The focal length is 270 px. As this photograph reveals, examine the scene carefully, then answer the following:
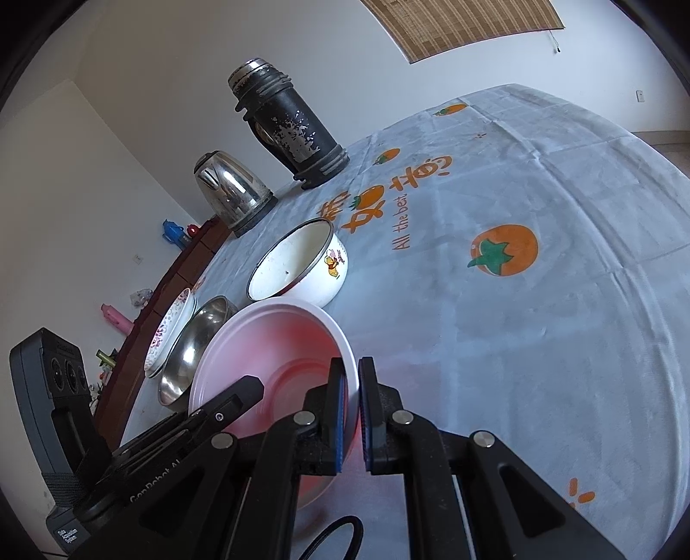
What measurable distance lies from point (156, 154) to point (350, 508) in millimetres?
2998

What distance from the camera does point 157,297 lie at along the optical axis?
173.0 centimetres

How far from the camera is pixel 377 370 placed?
166 mm

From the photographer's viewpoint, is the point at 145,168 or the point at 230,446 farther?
the point at 145,168

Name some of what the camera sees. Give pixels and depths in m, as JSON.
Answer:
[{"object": "wrinkled tablecloth", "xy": [539, 345], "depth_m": 0.112}]

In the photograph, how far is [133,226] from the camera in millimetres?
1892

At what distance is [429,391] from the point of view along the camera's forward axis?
0.136 m

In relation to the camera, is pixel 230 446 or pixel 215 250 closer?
pixel 230 446

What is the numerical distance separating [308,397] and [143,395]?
1.839 ft

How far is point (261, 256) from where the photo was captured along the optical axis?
44.3 cm

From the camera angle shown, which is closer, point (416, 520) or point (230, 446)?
point (416, 520)

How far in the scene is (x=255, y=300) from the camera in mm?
234

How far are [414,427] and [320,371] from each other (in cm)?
9.7

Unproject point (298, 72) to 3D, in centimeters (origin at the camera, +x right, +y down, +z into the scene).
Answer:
(-32.2, -145.4, 123.7)

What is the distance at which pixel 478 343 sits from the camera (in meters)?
0.136

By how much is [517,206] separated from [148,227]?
2906 millimetres

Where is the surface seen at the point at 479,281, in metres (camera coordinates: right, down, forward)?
(0.088, -0.010, 0.162)

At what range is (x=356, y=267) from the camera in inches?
9.90
